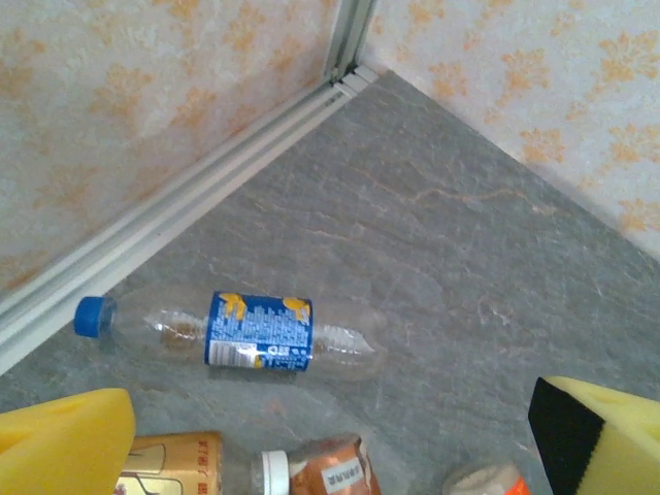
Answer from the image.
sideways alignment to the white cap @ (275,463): Left 0.036 metres.
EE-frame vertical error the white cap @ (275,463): Down 0.175 metres.
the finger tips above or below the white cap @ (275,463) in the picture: Above.
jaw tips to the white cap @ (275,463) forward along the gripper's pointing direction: 0.110 metres.
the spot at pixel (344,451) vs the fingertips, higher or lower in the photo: Lower.
